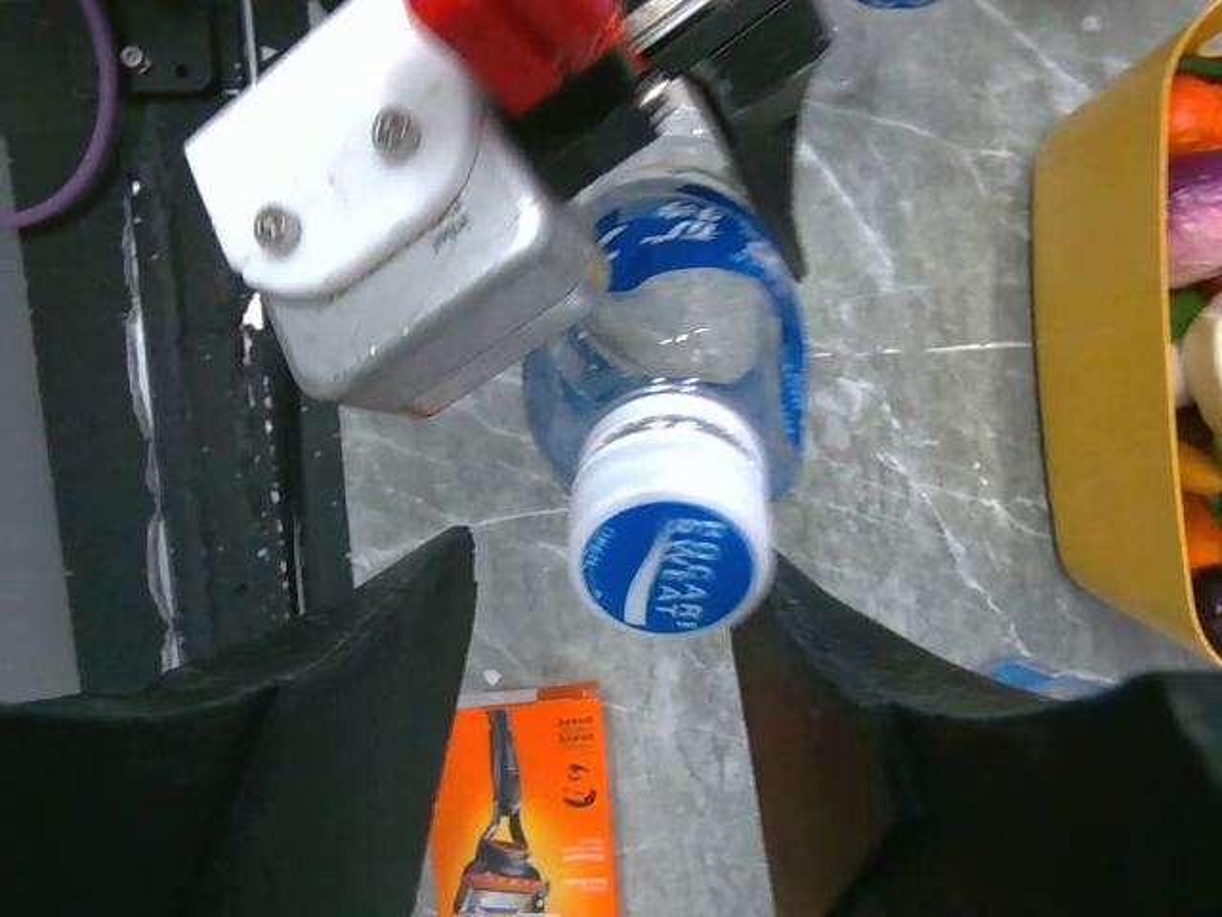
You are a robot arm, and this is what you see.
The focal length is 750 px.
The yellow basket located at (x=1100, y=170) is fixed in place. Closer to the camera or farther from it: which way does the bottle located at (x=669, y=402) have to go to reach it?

farther

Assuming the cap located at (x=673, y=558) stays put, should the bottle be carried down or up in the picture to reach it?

down

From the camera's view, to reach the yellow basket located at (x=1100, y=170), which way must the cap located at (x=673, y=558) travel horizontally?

right

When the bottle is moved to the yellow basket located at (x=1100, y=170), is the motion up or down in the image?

up

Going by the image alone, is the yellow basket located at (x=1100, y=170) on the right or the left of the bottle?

right

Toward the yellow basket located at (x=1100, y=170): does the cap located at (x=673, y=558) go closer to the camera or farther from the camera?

farther

